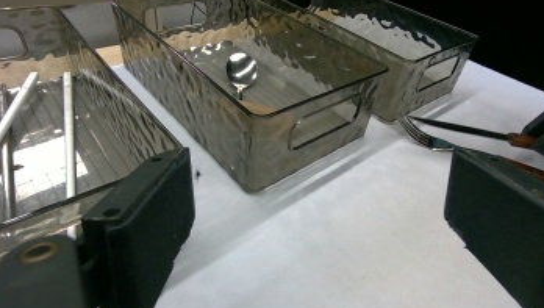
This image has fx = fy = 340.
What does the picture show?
Three translucent grey bins stand on a white surface, with a spoon and thin sticks inside them, a fork and another utensil at the right, and dark gripper fingers in the foreground.
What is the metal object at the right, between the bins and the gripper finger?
A fork.
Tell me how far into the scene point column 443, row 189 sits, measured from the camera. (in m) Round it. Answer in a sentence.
Along the camera's viewing axis, point column 443, row 189 is 0.29 metres out.
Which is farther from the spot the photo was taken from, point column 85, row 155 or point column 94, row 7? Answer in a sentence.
In this photo, of point column 85, row 155 and point column 94, row 7, the more distant one is point column 94, row 7.
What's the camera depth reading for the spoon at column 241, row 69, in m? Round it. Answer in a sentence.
The spoon at column 241, row 69 sits 0.38 metres from the camera.
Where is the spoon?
The spoon is in the middle translucent bin.
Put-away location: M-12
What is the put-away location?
The put-away location is M-12.
